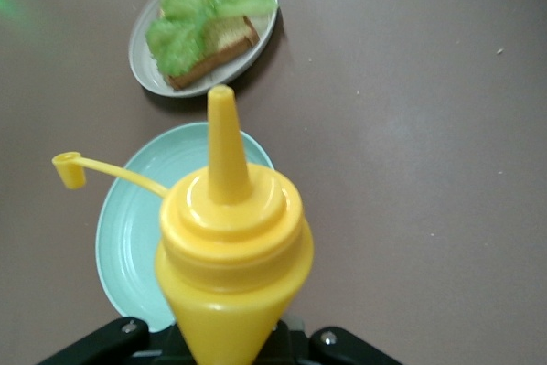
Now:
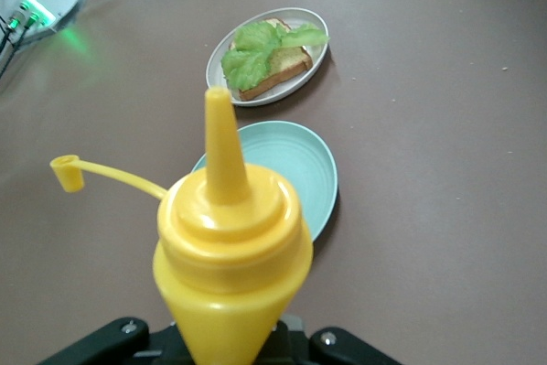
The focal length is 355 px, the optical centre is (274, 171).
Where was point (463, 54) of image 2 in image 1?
[447, 28]
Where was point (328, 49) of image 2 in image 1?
[279, 17]
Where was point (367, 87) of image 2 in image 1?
[325, 72]
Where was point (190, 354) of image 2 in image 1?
on the gripper
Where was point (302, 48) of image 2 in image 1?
[245, 17]
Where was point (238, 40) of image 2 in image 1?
[166, 7]
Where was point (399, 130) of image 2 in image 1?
[363, 135]
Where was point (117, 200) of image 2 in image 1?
[35, 217]
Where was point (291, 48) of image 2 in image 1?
[232, 19]
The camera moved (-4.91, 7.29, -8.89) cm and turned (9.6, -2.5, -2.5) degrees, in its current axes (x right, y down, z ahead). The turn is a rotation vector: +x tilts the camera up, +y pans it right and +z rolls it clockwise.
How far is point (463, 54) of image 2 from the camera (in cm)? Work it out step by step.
In image 1: (447, 28)
Lens distortion: small
With the camera's turn undone = (447, 28) rotated by (-9.6, 2.5, 2.5) degrees = (462, 99)
Shift in y = 99 - 54 = 45 px
Pixels from centre = 99 - 171 = -72 px
Depth = (focal length * move down - pixels from centre * move ahead) / shift = (355 * 7.29 - (-72) * (-8.89)) / 45 = (2587.95 - 640.08) / 45 = 1947.87 / 45 = 43.3 cm
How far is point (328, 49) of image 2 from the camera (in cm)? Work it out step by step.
In image 1: (279, 17)
Lens distortion: small
With the camera's turn undone = (279, 17) rotated by (-9.6, 2.5, 2.5) degrees = (299, 84)
Shift in y = 84 - 49 = 35 px
Pixels from centre = 84 - 171 = -87 px
Depth = (focal length * move down - pixels from centre * move ahead) / shift = (355 * 7.29 - (-87) * (-8.89)) / 35 = (2587.95 - 773.43) / 35 = 1814.52 / 35 = 51.8 cm
